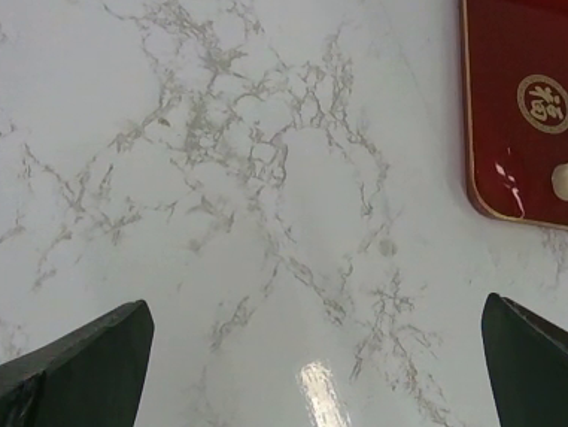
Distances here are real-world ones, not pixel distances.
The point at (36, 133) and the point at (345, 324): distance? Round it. About 23 centimeters
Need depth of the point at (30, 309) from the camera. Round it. About 35 centimeters
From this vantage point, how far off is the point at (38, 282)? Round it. About 35 centimeters
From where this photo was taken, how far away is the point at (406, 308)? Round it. About 40 centimeters
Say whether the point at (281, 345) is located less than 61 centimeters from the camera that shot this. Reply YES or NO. YES
